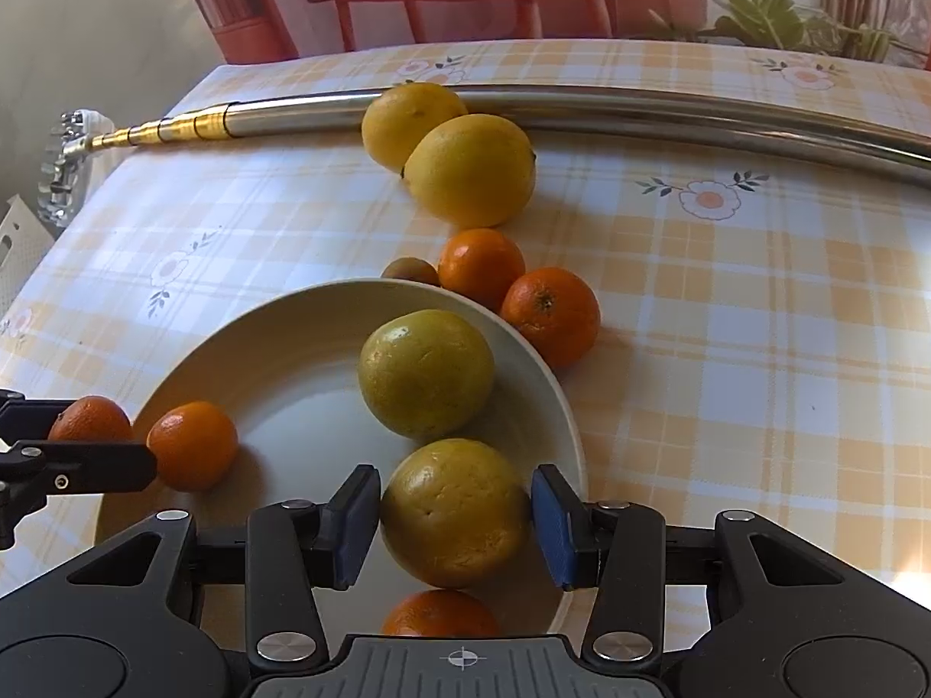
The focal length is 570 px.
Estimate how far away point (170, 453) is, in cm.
20.4
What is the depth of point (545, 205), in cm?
28.4
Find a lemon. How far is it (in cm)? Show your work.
Position in the image: (454, 506)
Opposite edges: (387, 545), (518, 480)
Size in pixels = √((518 − 387)² + (545 − 480)²) = 146 px
Real size ≈ 3.7 cm
Depth = focal length × real size / size in pixels = 570 × 3.7 / 146 = 14.4 cm
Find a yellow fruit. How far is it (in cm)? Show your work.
Position in the image: (471, 168)
Opposite edges: (416, 201), (530, 144)
Size in pixels = √((530 − 416)² + (201 − 144)²) = 127 px
Real size ≈ 6.0 cm
Depth = focal length × real size / size in pixels = 570 × 6.0 / 127 = 26.9 cm
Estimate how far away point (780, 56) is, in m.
0.333
